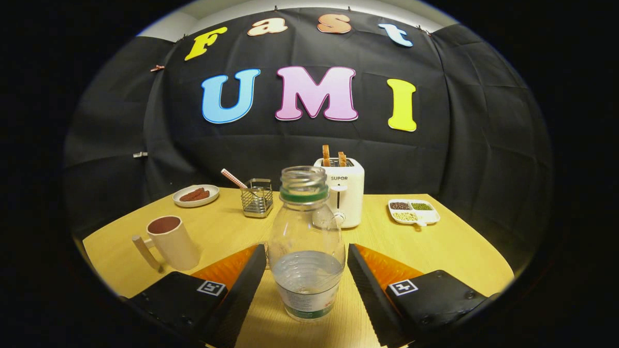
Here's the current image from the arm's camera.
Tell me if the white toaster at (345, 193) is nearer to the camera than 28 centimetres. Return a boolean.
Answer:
false
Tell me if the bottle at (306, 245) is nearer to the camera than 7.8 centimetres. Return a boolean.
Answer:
false
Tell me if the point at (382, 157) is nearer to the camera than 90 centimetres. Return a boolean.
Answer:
true
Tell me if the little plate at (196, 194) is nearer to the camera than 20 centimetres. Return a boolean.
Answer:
false
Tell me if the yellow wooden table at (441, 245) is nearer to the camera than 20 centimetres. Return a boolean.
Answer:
false
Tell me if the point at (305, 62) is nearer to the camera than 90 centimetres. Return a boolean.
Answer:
true
